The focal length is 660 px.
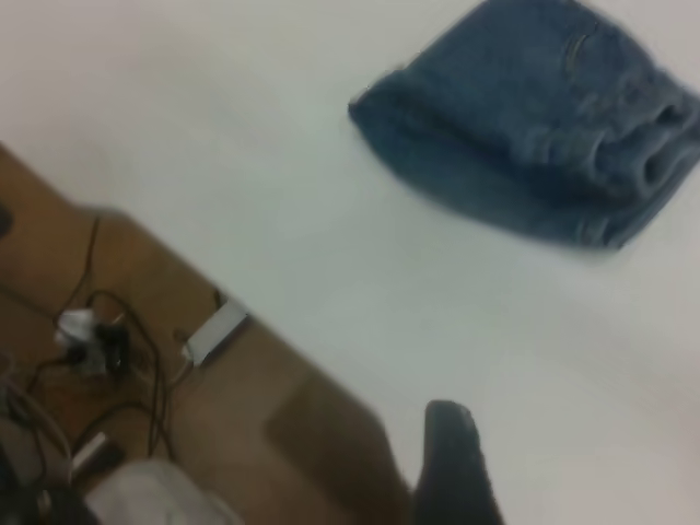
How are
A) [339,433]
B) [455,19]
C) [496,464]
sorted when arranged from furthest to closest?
[339,433]
[455,19]
[496,464]

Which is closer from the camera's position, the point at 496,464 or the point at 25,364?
the point at 496,464

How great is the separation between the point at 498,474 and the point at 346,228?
0.23 m

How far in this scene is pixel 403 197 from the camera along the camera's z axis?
0.56 metres

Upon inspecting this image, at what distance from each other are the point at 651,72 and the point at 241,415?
1.09m

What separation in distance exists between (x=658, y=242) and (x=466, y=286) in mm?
148

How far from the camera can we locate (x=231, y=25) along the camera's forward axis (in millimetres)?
708

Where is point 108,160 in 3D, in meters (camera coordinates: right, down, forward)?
(-0.225, -0.104, 0.642)

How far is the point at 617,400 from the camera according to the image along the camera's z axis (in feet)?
1.49

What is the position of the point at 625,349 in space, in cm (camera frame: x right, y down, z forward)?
(19.7, 5.7, 47.1)

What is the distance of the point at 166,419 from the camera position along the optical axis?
4.670 feet

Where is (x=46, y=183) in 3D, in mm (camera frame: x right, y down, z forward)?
(-284, -82, 642)

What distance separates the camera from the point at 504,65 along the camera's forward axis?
572 mm

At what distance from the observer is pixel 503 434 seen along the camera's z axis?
0.46 metres

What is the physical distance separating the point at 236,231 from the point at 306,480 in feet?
2.86

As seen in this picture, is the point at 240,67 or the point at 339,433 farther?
the point at 339,433

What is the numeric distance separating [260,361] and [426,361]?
39.46 inches

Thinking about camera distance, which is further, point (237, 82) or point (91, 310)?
point (91, 310)

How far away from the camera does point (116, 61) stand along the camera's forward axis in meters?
0.71

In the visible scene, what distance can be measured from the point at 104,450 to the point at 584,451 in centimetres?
115.5

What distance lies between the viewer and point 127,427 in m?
1.43

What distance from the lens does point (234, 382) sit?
1440 mm

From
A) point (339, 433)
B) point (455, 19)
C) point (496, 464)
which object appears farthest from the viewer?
point (339, 433)
